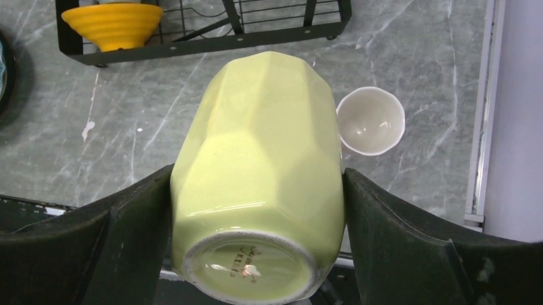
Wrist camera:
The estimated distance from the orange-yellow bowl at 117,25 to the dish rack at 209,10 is 14.7cm.
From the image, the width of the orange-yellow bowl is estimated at 6.4cm.
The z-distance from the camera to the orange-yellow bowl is 40.1cm.
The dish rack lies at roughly 49.0cm from the camera.
